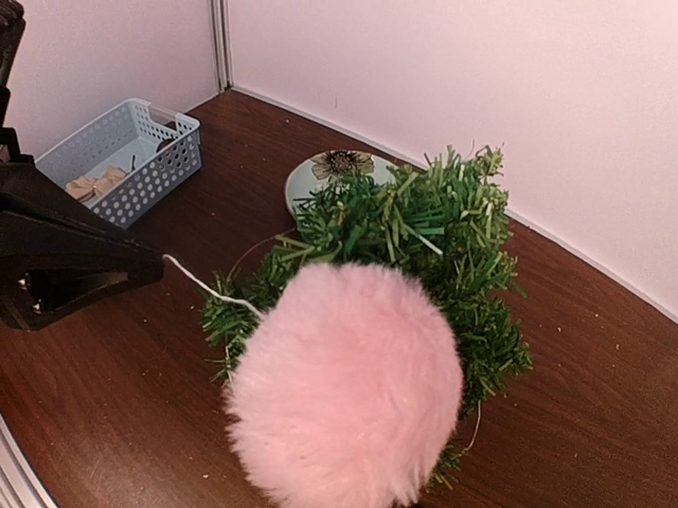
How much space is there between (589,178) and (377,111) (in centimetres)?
37.9

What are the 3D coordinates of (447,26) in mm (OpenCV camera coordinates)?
(152, -331, 443)

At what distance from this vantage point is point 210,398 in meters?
0.335

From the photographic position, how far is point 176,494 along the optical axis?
0.874ft

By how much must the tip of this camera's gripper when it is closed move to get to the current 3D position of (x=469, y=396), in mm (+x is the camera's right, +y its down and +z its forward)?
(58, 14, 63)

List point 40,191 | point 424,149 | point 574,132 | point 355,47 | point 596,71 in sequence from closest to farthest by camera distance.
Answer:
point 40,191 → point 596,71 → point 574,132 → point 355,47 → point 424,149

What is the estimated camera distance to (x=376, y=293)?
64mm

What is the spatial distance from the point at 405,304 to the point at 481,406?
14.29 inches

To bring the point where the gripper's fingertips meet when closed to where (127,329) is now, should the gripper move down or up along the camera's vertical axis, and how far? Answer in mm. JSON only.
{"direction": "down", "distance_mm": 38}

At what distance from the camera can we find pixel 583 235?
519 millimetres

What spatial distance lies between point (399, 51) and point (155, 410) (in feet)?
1.962

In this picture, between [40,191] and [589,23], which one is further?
[589,23]

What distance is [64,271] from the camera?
0.413 ft

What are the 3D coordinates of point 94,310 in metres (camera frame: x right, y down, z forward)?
(-0.315, 0.074, 0.375)

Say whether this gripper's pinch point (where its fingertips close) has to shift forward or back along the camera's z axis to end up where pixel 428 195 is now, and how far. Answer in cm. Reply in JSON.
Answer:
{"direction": "forward", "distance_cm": 5.3}

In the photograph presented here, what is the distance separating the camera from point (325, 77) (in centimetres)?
62.4

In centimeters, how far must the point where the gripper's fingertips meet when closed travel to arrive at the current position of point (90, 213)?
13.2

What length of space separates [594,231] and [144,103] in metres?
0.802

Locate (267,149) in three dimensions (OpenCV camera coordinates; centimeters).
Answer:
(-13.2, -17.6, 59.4)

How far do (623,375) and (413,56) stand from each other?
0.576 meters

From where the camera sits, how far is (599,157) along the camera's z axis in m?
0.427

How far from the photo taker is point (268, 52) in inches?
25.62

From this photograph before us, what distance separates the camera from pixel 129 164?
1.773 feet

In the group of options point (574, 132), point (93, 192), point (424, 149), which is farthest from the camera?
point (424, 149)

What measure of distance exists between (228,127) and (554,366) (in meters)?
0.665

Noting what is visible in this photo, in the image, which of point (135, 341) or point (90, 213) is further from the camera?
point (135, 341)
